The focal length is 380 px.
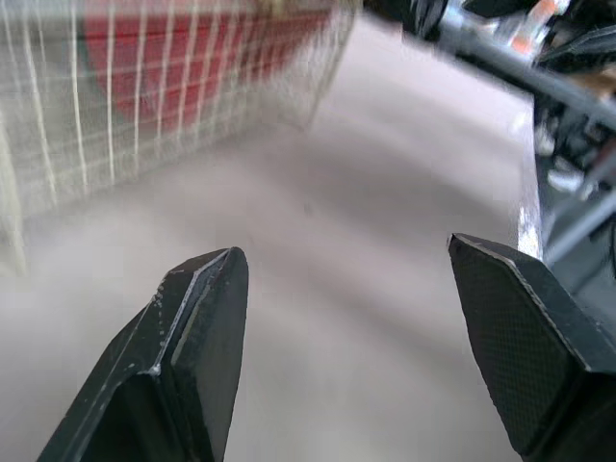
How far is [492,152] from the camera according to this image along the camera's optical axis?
419 millimetres

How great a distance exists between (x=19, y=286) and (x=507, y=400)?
162mm

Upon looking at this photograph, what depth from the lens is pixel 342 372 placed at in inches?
6.17

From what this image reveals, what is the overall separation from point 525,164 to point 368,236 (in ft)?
0.955

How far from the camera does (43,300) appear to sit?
0.140m

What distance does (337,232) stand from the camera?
0.227 m

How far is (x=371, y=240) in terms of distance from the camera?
0.232m

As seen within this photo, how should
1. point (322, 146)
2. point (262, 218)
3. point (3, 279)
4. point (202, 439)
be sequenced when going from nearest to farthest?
point (202, 439)
point (3, 279)
point (262, 218)
point (322, 146)

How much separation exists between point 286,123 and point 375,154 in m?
0.078

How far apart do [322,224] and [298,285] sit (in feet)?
0.176

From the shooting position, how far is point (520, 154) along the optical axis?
1.451 ft

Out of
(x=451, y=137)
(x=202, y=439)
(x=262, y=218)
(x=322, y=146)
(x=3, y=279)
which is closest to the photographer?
(x=202, y=439)

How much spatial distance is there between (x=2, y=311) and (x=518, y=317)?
0.526 ft

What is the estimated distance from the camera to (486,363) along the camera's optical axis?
82 mm

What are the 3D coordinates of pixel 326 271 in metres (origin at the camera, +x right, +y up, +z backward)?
(0.008, -0.024, -0.199)

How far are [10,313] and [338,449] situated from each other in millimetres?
125

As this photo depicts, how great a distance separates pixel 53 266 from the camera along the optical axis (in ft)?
0.496

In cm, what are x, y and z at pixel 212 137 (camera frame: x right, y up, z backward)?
(-6.6, 6.0, -25.5)

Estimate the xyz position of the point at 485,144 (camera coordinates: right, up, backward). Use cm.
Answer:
(19.7, 9.2, -43.1)

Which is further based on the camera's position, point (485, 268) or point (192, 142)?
point (192, 142)

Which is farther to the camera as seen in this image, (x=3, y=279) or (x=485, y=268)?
(x=3, y=279)

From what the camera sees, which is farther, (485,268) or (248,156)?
(248,156)

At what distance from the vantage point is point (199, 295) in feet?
0.228
